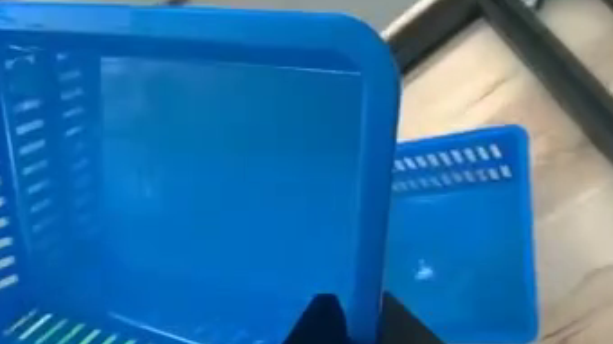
I wonder if the spot at (612, 269) is further away from the camera than the spot at (83, 298).
(1) No
(2) Yes
2

Between the spot at (563, 137) and the spot at (381, 332), which is further from where the shot was taken?
(1) the spot at (381, 332)
(2) the spot at (563, 137)
2

How far back from the lens is the spot at (374, 289)?
(1) 0.082 meters
(2) 0.151 meters
1

Along the viewing direction, how far away is the spot at (85, 172)?
(1) 0.190 meters
(2) 0.394 meters
1

How far away from the viewer does the spot at (172, 231) sit?
(1) 0.183 meters
(2) 0.110 meters
1

Using depth, how far is the spot at (85, 172) from the spot at (374, 289)?
(1) 0.136 meters
(2) 0.208 meters
(3) 0.317 meters
1

